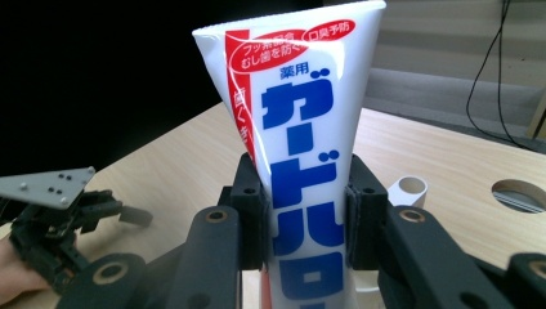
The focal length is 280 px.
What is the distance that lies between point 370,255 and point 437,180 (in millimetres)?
317

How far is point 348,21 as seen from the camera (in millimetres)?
72

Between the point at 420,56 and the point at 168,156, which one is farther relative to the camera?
the point at 420,56

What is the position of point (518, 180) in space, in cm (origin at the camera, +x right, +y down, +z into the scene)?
(28.4, 3.1, 32.1)

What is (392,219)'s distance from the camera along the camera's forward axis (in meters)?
0.07

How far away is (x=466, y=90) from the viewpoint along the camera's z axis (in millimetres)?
1317

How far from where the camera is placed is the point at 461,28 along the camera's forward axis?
46.00 inches

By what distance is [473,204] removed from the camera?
0.31 m

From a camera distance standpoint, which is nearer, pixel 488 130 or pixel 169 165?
pixel 169 165

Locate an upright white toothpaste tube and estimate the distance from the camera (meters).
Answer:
(303, 129), 0.077 meters

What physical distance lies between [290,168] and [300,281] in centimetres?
3.5

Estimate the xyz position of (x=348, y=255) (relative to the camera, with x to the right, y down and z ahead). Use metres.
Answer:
(0.023, 0.030, 0.084)

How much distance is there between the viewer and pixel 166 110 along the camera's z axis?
0.99 metres

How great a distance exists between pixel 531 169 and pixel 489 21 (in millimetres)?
1083

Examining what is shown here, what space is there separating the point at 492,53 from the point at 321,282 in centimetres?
146.3

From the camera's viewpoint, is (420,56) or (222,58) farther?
(420,56)

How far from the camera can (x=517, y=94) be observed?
1180 millimetres

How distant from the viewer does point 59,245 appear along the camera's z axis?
0.954ft
